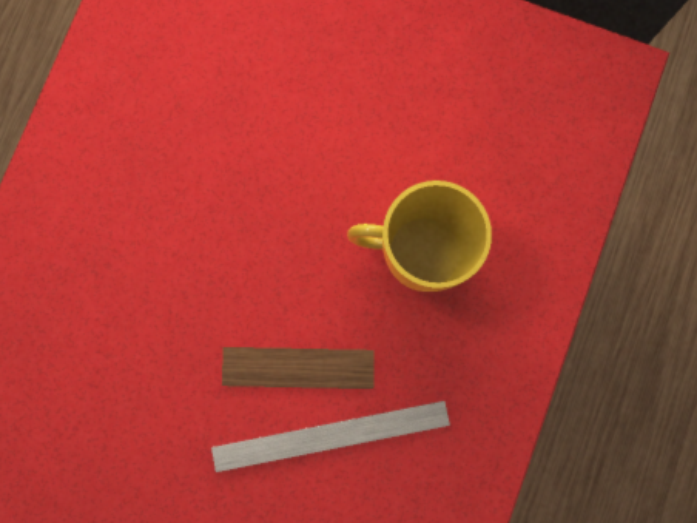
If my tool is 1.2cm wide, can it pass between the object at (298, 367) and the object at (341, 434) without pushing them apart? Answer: Yes.
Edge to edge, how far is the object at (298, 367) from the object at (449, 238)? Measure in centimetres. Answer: 6.2
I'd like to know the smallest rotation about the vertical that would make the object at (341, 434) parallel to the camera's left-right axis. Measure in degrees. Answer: 11
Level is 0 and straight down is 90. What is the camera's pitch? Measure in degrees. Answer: 82
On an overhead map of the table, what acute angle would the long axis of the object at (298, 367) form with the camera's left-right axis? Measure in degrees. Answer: 1
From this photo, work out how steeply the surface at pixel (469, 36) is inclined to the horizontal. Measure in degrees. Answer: 0
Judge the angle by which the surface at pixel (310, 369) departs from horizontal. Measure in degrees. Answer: 0
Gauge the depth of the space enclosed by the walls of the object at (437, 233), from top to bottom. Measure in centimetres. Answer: 9.9
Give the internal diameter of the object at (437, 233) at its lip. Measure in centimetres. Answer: 7.7
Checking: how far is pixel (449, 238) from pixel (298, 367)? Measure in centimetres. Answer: 17.5
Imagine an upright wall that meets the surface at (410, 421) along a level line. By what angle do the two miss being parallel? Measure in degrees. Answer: 90
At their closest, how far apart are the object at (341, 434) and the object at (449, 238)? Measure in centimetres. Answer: 9.4
